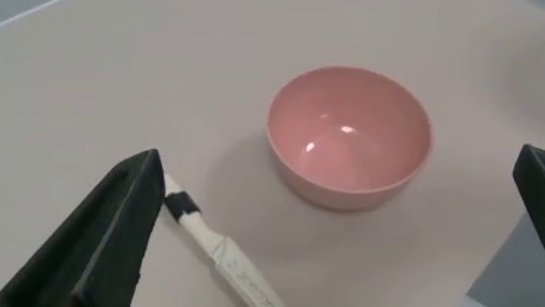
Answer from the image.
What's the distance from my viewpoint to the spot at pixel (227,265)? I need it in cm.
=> About 39.1 cm.
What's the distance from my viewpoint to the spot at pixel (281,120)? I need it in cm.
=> About 43.9 cm.
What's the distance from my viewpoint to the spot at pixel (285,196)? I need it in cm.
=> About 45.0 cm.
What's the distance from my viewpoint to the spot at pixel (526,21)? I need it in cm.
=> About 66.2 cm.
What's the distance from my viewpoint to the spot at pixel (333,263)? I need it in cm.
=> About 40.5 cm.
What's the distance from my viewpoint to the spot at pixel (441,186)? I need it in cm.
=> About 46.3 cm.
